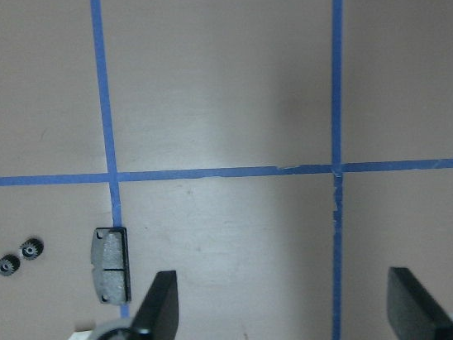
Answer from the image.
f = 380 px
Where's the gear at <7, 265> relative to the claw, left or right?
Left.
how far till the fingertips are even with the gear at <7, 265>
Around 253 millimeters.
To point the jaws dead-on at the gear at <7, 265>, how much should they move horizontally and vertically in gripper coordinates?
Left by 287 millimeters, down by 109 millimeters.
